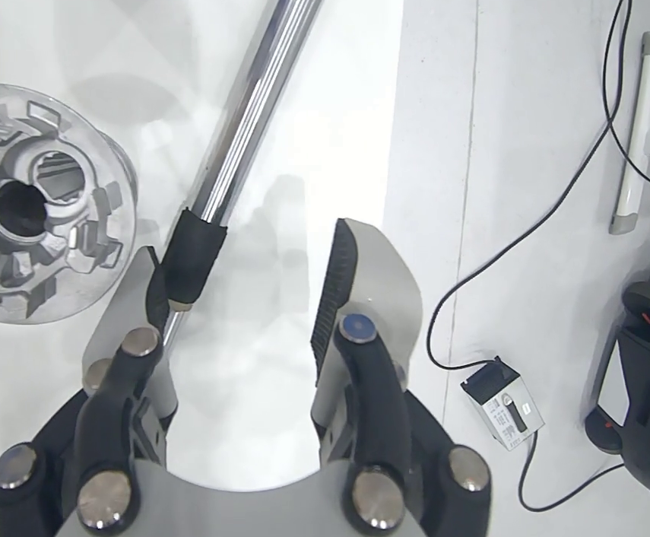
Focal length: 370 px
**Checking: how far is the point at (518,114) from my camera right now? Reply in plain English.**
From where the picture was taken, the point at (518,114) is about 81.9 cm away.

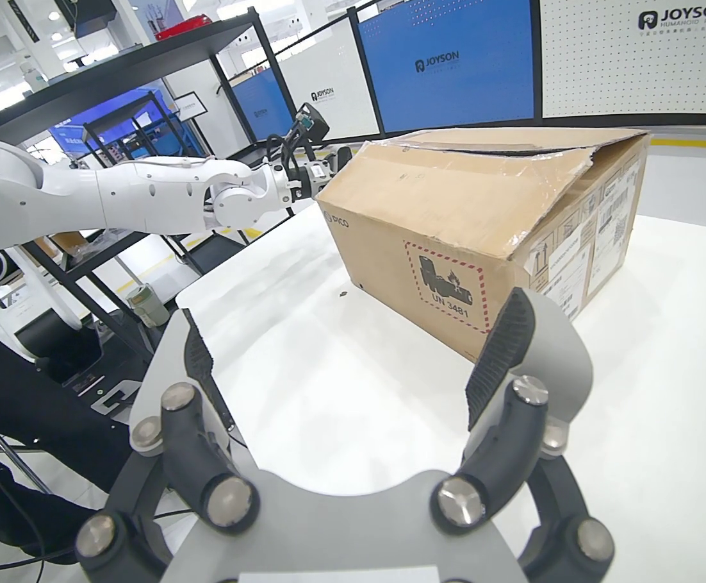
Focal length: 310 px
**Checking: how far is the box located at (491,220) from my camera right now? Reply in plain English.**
From where the picture was taken, the box located at (491,220) is about 24.3 cm away.

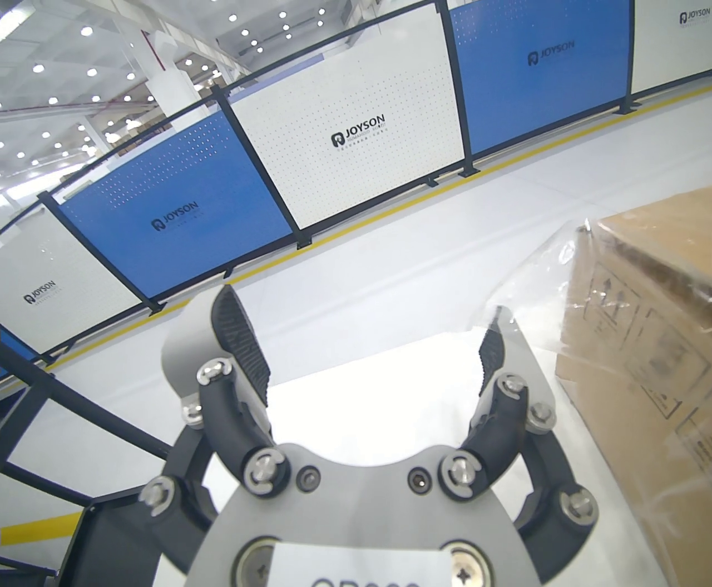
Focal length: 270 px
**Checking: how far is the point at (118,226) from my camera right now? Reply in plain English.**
From where the picture was taken, the point at (118,226) is about 180.5 cm away.

